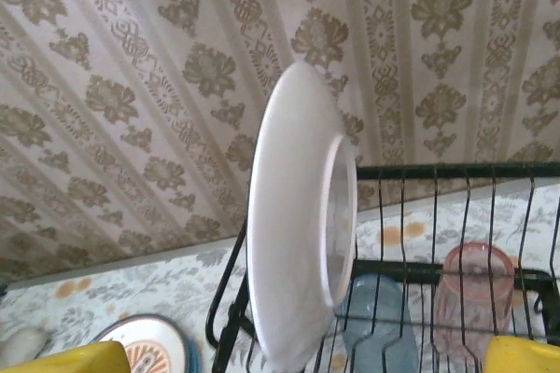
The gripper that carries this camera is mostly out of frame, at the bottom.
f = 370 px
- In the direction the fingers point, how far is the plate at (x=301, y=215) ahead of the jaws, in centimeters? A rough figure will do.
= 9
